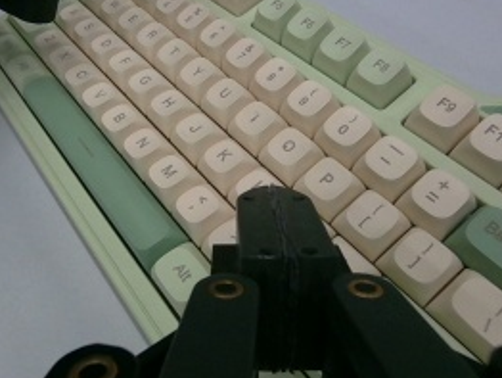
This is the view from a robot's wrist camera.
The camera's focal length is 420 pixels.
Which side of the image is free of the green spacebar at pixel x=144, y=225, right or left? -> right
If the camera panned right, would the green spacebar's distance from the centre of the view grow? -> yes
